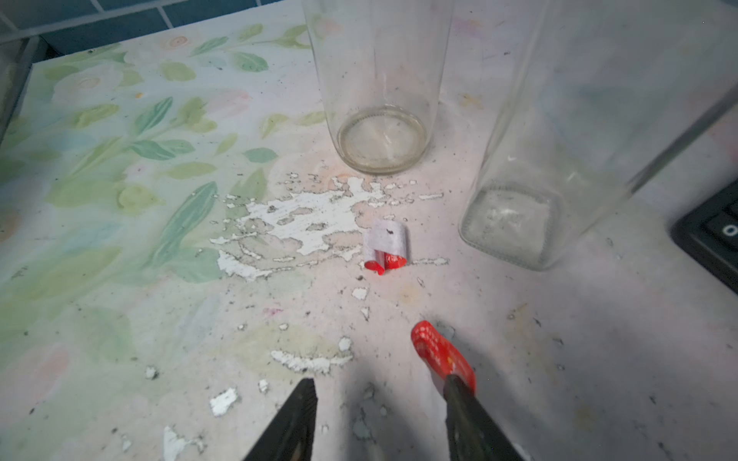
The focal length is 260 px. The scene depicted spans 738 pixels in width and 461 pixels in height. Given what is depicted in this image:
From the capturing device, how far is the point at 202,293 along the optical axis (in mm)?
144

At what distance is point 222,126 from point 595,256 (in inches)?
10.91

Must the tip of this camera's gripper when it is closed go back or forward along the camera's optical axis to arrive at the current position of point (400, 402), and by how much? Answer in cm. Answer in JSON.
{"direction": "forward", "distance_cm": 2.0}

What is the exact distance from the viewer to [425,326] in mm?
126

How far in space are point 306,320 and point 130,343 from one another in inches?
3.55

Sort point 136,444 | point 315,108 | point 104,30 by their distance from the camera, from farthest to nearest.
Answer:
point 104,30
point 315,108
point 136,444

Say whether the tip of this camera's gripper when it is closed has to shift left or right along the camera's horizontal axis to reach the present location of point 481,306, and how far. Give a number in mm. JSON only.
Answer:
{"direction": "right", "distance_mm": 56}

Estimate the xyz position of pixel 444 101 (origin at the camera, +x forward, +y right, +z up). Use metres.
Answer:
(0.221, 0.061, 0.109)

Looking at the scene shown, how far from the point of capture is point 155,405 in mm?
118

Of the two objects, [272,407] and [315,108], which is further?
[315,108]

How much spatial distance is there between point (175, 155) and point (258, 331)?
0.514 ft

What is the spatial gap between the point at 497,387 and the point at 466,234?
75 mm

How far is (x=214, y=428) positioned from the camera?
0.371 feet

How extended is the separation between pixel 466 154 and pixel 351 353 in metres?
0.15

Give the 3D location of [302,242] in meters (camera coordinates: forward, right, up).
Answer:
(0.158, -0.043, -0.002)

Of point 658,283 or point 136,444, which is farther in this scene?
point 658,283

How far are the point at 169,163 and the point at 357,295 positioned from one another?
0.579 feet

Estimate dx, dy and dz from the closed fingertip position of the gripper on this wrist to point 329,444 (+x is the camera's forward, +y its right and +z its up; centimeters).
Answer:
(1.3, -1.9, -3.0)

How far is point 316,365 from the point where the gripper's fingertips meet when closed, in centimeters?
4.0

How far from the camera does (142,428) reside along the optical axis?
114mm

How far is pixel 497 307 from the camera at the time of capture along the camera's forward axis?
0.442 ft

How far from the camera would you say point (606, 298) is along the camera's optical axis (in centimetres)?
13.5

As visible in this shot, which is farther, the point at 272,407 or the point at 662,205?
the point at 662,205

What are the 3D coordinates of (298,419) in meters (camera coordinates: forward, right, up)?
(0.074, -0.021, -0.048)

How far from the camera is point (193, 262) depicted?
0.505 ft

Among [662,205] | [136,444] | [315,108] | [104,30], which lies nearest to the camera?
[136,444]

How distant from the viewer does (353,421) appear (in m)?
0.11
